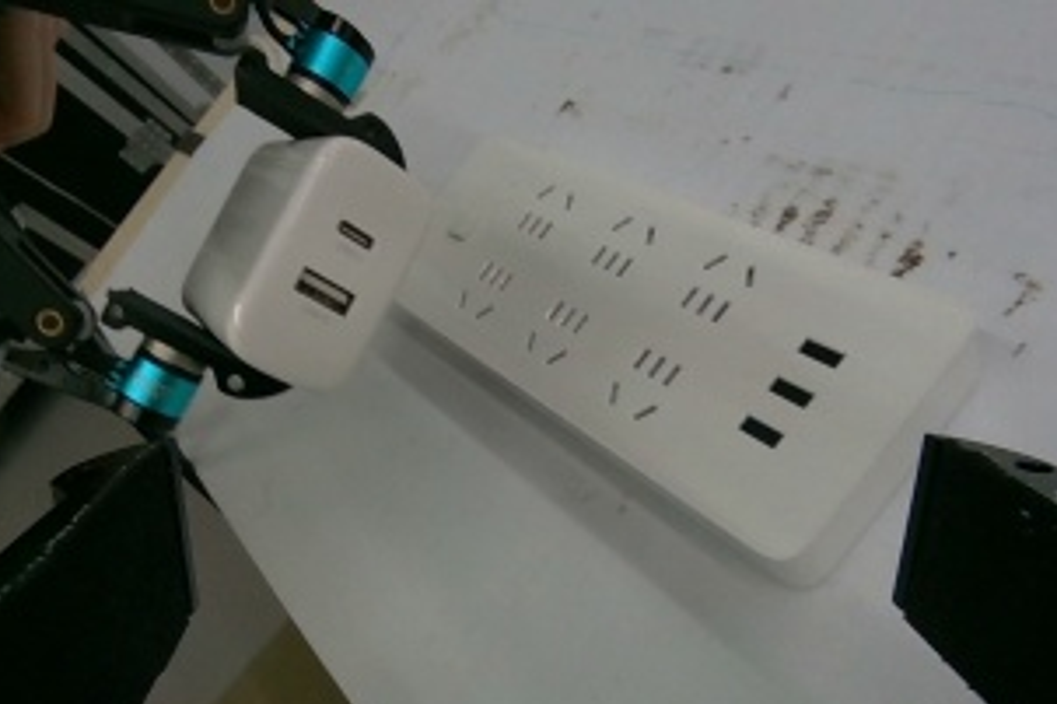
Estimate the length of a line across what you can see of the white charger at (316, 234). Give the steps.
Physical span: about 4.5 cm
Edge pixels: (253, 361), (361, 145)
Span in the image = sqrt((361 - 253)^2 + (361 - 145)^2) = 241 px
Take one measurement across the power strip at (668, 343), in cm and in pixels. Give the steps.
Physical span: about 8.4 cm
Edge pixels: (598, 442), (751, 229)
Span in the image = sqrt((751 - 598)^2 + (442 - 229)^2) = 262 px
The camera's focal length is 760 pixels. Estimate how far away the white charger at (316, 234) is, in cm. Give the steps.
Distance from the camera = focal length * physical span / span in the image = 760 * 4.5 / 241 = 14.2 cm
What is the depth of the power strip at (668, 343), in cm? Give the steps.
Distance from the camera = focal length * physical span / span in the image = 760 * 8.4 / 262 = 24.4 cm
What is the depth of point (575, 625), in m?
0.250
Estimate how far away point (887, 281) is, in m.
0.212
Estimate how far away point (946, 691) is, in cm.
19.0
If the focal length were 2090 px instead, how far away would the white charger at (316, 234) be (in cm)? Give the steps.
Distance from the camera = focal length * physical span / span in the image = 2090 * 4.5 / 241 = 39.0 cm
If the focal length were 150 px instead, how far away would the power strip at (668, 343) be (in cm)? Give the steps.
Distance from the camera = focal length * physical span / span in the image = 150 * 8.4 / 262 = 4.8 cm
